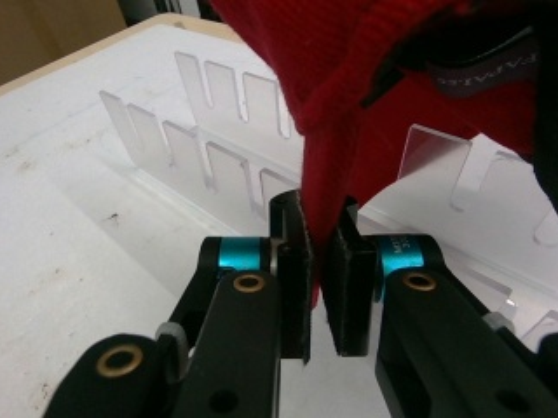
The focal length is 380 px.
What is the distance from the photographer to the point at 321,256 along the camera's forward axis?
9.5 cm

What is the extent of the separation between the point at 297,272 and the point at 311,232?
0.014m

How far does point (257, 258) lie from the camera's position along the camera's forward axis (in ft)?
0.276

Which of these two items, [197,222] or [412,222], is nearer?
[412,222]

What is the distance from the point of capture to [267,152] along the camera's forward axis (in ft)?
0.905

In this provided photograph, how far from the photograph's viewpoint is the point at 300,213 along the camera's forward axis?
0.097 metres

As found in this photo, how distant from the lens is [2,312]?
216 mm

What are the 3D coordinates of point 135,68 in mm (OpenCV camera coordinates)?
(-168, -164, 436)

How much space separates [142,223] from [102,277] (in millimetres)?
45

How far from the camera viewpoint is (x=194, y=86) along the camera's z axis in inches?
11.45

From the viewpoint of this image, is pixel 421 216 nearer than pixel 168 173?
Yes

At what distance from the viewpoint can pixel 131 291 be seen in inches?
8.44

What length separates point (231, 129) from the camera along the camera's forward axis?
29.3 cm

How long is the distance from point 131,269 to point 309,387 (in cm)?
12.5

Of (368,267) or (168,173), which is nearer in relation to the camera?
(368,267)

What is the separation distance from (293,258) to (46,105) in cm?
42.8

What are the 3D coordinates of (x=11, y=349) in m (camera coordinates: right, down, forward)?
(-0.143, 0.075, 0.198)
